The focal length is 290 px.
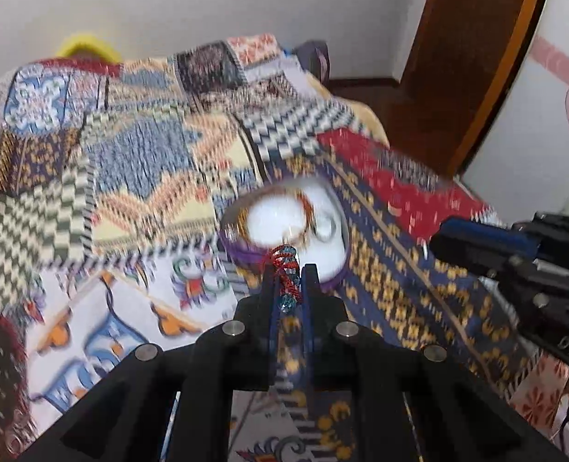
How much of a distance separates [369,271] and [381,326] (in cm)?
4.8

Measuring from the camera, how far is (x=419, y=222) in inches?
9.93

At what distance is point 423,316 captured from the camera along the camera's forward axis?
0.196 meters

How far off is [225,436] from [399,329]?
0.173m

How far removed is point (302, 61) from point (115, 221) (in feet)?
4.379

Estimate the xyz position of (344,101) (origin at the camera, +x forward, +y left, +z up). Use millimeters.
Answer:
(513, -120, 255)

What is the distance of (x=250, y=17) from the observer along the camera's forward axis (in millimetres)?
1105

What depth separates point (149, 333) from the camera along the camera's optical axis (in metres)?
0.178

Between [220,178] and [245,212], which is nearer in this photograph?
[245,212]

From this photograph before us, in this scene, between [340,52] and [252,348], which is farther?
[340,52]

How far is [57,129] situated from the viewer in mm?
341

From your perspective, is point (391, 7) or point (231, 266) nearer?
point (231, 266)

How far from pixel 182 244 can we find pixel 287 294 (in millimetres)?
132

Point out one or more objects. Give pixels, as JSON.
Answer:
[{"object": "red beaded wire bracelet", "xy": [285, 274]}]

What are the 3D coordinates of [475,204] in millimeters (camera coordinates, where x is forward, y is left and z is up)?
(289, -233, 27)

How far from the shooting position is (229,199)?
0.261 metres

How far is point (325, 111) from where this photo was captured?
41.2 centimetres

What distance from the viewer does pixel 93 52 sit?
2.743 feet
